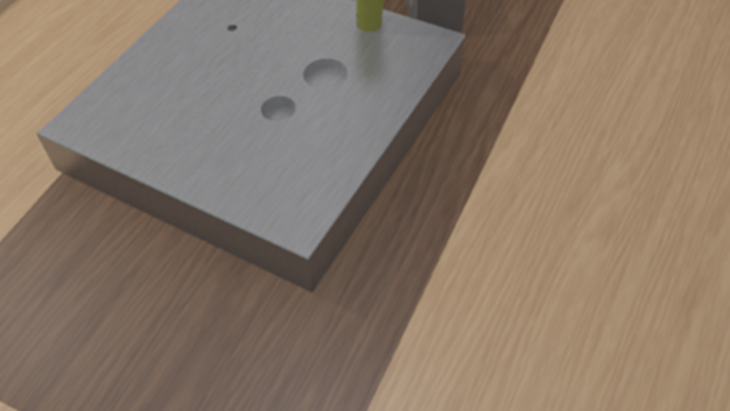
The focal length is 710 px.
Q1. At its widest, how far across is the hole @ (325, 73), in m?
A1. 0.027

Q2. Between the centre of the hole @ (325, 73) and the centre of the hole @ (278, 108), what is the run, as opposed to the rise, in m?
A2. 0.040

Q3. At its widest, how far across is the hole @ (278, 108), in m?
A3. 0.021

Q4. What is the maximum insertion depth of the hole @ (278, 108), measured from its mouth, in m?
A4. 0.007

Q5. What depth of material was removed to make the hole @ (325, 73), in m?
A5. 0.006

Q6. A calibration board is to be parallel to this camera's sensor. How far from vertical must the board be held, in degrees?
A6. 52

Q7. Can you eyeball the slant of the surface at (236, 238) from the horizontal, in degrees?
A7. 90

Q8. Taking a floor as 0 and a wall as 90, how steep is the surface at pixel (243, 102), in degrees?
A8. 0

